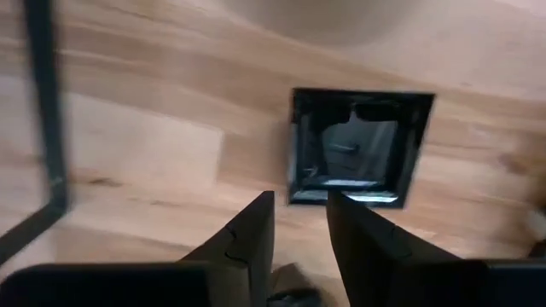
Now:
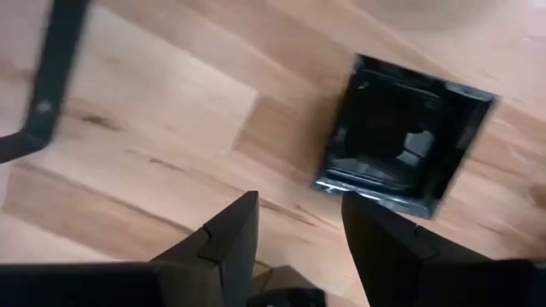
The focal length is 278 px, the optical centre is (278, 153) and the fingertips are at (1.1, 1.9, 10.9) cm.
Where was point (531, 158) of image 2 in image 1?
[493, 131]
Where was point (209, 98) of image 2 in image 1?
[183, 144]
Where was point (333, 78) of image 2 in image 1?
[283, 105]
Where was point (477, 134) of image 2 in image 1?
[428, 126]
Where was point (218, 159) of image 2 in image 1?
[207, 191]
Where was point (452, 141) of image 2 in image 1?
[409, 136]
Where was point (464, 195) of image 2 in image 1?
[438, 176]
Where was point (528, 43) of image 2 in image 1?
[459, 30]
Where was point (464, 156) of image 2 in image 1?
[422, 145]
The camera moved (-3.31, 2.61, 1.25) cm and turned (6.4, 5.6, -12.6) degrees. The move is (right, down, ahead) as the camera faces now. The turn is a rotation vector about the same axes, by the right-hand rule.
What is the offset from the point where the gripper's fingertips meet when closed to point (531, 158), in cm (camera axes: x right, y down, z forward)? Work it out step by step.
Same point in image 1: (493, 131)
Lens distortion: small
Without the rotation = (493, 131) rotated by (-6.4, -5.6, 12.6) degrees = (450, 204)
Disparity in x = 450 − 531 = -81 px
Pixels from centre = 450 − 278 = 172 px
Depth = (focal length × move right − pixels from centre × move ahead) ÷ disparity = (278 × (-3.31) − 172 × 1.25) ÷ (-81) = (-920.18 − 215) ÷ (-81) = -1135.18 ÷ (-81) = 14.0 cm
Right of the camera ≈ 12.9 cm
Down from the camera ≈ 0.2 cm
From the fingertips = (right, down, depth) − fingertips = (12.9, 0.2, 14.0) − (1.1, 1.9, 10.9) = (11.8, -1.7, 3.1) cm
Between the fingers? no
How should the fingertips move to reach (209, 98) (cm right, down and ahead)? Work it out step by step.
Same point in image 1: (183, 144)
Lens distortion: small
Without the rotation = (183, 144) rotated by (-6.4, -5.6, 12.6) degrees = (153, 151)
Disparity in x = 153 − 209 = -56 px
Pixels from centre = 153 − 278 = -125 px
Depth = (focal length × move right − pixels from centre × move ahead) ÷ disparity = (278 × (-3.31) − (-125) × 1.25) ÷ (-56) = (-920.18 − (-156.25)) ÷ (-56) = -763.93 ÷ (-56) = 13.6 cm
Right of the camera = (x − centre x) × depth ÷ focal length = (209 − 278) × 13.6 ÷ 278 = -3.4 cm
Down from the camera = (y − centre y) × depth ÷ focal length = (98 − 153) × 13.6 ÷ 278 = -2.7 cm
From the fingertips = (right, down, depth) − fingertips = (-3.4, -2.7, 13.6) − (1.1, 1.9, 10.9) = (-4.5, -4.6, 2.7) cm
Between the fingers? no
